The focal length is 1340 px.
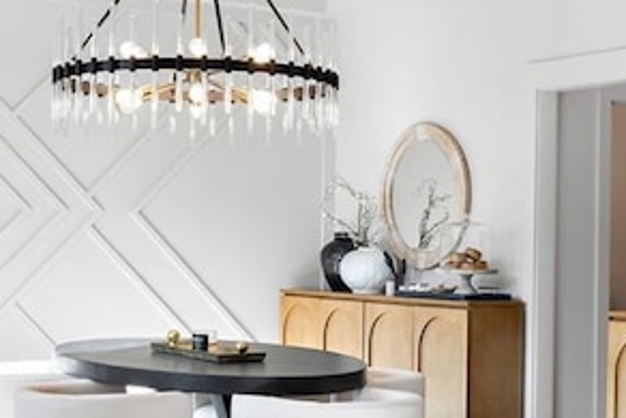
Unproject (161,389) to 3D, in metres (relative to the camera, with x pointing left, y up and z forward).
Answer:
(0.51, -0.61, 4.56)

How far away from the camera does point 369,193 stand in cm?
779

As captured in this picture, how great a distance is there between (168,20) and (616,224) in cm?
276

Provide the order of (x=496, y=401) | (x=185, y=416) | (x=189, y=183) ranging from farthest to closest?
1. (x=189, y=183)
2. (x=496, y=401)
3. (x=185, y=416)

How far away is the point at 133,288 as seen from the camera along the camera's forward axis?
7506 mm

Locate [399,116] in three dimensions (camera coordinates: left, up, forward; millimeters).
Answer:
(-487, 516, 7540)

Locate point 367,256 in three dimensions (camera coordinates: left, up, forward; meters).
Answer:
(-0.30, -0.26, 7.28)

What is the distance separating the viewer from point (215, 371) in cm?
457

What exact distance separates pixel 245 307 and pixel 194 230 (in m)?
0.56

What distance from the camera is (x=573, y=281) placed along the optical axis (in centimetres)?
679

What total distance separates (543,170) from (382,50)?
1469 millimetres

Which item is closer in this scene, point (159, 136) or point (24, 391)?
point (24, 391)

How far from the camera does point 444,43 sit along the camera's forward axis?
7239mm

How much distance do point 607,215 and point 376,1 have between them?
1.82 m

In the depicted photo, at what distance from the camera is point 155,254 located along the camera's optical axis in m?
7.58

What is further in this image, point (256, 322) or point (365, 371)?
point (256, 322)

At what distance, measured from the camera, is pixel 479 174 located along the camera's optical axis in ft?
22.9

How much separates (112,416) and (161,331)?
3.32 m

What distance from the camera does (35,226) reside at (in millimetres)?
7200

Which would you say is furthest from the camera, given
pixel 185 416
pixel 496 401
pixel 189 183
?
pixel 189 183

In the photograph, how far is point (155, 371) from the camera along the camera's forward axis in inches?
180

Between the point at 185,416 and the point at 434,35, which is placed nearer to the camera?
the point at 185,416

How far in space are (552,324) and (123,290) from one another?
239cm
